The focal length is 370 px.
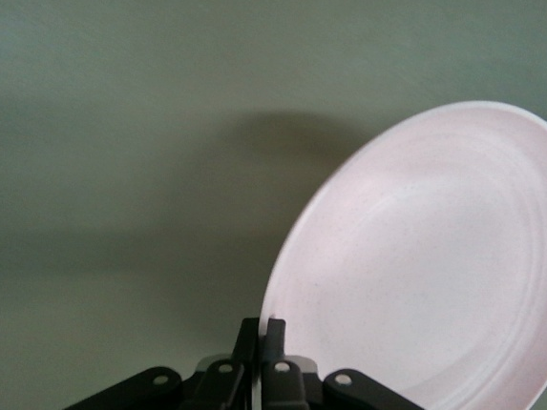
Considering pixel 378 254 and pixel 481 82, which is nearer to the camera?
pixel 378 254

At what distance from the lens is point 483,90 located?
0.907 feet

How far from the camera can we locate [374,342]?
202 mm

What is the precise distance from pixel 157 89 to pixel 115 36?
3.8 cm

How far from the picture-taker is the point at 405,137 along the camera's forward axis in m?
0.17

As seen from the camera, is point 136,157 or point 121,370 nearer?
point 136,157

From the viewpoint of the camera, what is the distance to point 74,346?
0.953 feet

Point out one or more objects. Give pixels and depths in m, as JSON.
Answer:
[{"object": "pink plate", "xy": [436, 269], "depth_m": 0.201}]

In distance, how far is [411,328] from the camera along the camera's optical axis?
205mm

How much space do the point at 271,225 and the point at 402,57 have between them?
6.06 inches

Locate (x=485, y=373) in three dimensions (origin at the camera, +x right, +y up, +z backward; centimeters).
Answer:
(13.1, -10.4, -21.9)

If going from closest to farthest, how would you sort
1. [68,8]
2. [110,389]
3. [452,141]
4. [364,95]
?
[110,389] → [452,141] → [68,8] → [364,95]

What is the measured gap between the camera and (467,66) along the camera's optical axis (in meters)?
0.27

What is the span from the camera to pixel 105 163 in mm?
255

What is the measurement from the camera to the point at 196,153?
0.26m

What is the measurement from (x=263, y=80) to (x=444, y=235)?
0.15 metres

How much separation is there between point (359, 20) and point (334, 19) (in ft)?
0.06

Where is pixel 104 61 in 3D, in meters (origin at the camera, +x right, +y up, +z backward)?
(-0.106, 0.090, -0.237)
